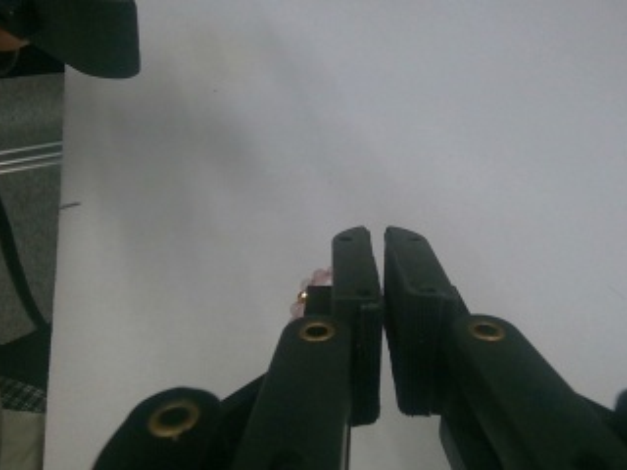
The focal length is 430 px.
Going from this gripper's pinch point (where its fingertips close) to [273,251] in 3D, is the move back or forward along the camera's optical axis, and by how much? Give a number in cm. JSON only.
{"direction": "forward", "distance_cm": 7.8}

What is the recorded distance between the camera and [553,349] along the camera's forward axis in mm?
168

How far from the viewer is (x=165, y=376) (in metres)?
0.16

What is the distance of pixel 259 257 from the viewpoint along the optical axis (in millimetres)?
188

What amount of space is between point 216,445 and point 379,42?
28.9 centimetres

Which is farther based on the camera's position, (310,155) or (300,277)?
(310,155)

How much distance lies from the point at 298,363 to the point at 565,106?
27.1 centimetres

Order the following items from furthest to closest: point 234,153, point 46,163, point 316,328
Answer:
point 46,163 > point 234,153 > point 316,328

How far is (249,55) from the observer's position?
0.896 feet

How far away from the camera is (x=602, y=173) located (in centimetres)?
22.6

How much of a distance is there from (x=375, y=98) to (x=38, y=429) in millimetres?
250

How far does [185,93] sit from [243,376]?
6.69 inches

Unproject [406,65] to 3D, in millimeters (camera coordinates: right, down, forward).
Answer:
(61, -111, 275)

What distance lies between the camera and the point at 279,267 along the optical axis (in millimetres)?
186

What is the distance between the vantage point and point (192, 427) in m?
0.05

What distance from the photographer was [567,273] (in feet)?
0.62

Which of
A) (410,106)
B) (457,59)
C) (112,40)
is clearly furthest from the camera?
(457,59)

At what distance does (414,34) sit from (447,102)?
0.250 ft

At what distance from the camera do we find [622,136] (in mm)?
244

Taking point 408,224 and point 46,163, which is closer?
point 408,224

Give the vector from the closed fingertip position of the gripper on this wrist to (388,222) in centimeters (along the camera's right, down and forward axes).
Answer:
(2.3, -1.3, 9.0)

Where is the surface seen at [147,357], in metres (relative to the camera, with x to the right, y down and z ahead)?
(-0.062, 0.046, 0.162)

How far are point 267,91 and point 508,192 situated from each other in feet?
0.48

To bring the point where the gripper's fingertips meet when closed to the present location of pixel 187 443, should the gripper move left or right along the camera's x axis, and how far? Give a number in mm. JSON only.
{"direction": "left", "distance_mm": 28}

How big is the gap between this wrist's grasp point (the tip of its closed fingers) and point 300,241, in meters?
0.08

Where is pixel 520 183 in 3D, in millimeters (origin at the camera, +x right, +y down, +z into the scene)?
(109, -27, 219)

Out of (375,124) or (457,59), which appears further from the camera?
(457,59)
